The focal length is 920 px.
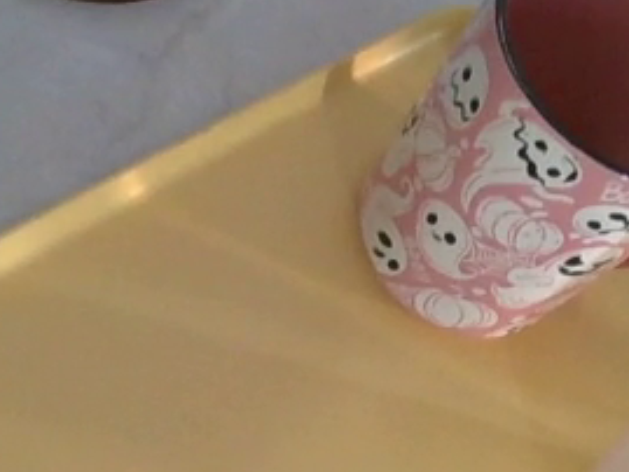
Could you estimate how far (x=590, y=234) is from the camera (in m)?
0.26

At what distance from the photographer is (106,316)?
11.94 inches

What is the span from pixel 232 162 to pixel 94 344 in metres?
0.09

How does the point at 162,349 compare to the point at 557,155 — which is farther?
the point at 162,349

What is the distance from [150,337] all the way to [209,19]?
0.469ft

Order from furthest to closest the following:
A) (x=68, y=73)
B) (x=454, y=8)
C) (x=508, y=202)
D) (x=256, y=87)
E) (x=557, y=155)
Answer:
(x=454, y=8) > (x=256, y=87) > (x=68, y=73) > (x=508, y=202) > (x=557, y=155)

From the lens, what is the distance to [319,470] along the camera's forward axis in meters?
0.30

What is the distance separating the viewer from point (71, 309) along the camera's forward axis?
0.30 meters

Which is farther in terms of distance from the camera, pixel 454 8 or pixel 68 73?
pixel 454 8

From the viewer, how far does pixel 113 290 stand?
0.31 metres

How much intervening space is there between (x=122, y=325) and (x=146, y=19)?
0.13 meters

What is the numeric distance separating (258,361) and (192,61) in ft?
0.42

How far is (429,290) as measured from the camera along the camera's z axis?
319 mm

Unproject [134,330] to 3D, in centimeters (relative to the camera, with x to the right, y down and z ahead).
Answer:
(-6.0, 3.2, 30.4)

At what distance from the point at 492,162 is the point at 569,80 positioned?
0.07m

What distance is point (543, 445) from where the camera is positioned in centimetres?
33.0

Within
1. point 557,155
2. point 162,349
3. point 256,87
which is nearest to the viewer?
point 557,155

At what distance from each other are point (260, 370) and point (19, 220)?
0.10 metres

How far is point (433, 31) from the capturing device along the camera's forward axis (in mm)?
405

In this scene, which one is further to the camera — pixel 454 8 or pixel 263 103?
pixel 454 8

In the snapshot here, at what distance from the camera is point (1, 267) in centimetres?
29.9

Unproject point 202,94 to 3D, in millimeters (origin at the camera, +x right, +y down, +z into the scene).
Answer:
(-44, -54, 361)

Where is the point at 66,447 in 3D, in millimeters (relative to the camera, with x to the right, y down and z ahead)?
(-77, 66, 279)
